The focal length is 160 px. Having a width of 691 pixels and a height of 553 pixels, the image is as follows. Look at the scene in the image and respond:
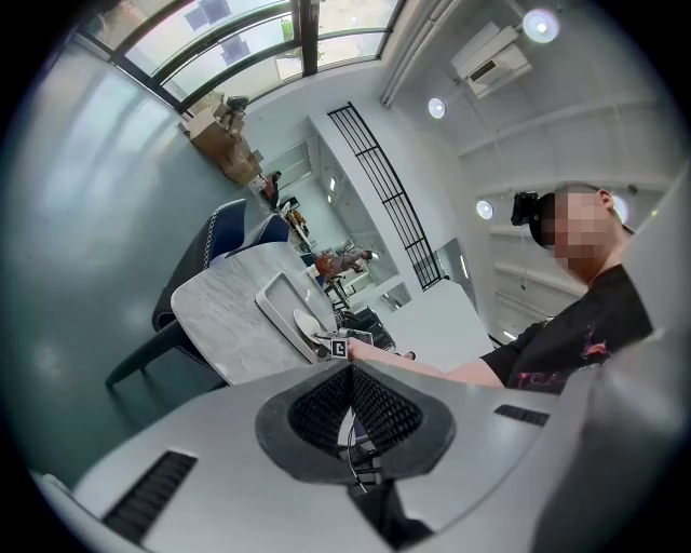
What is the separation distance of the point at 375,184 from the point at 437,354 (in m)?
4.429

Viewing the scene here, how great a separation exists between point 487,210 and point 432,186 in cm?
175.5

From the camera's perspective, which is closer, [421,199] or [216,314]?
[216,314]

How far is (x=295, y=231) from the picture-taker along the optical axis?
6273 millimetres

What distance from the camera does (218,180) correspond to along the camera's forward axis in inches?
86.86

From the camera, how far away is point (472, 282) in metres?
5.061

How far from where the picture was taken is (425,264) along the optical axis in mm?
4864

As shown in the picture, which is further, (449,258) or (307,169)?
(307,169)

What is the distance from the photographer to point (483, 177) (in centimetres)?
356.3

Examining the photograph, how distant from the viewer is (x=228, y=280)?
34.5cm

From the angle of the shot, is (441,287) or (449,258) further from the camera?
(449,258)

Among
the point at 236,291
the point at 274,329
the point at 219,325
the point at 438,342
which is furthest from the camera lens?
the point at 438,342

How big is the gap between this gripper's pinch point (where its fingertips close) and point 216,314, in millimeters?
298

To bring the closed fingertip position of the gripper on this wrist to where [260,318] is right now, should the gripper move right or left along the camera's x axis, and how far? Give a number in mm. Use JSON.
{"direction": "left", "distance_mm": 234}

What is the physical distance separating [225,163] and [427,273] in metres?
5.903

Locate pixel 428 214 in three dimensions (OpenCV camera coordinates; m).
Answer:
(2.433, -1.933, 4.458)

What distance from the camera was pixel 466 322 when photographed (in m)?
2.985

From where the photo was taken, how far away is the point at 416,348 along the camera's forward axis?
3.207m

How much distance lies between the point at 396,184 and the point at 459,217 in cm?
235.2

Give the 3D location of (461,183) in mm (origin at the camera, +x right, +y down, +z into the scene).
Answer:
(3669, -3070, 4185)

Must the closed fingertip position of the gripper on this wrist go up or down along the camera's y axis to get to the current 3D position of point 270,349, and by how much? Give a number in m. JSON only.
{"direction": "down", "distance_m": 0.118}

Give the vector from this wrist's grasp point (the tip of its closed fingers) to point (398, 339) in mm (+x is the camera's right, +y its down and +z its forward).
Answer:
(1218, 1414, 3552)

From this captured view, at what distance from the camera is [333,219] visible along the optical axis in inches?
256.21

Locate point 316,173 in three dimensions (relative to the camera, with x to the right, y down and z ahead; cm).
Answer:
(-123.0, -423.1, 585.7)

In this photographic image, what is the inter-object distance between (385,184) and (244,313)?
4.845 meters

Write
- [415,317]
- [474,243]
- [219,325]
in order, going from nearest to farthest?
[219,325] < [415,317] < [474,243]

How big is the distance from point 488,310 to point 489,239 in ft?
9.643
